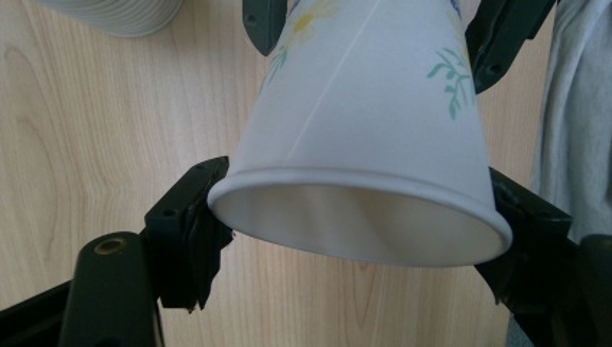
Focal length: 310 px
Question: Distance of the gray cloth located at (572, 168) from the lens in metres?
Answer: approximately 0.238 metres

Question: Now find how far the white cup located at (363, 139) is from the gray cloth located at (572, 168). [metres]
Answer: approximately 0.259 metres

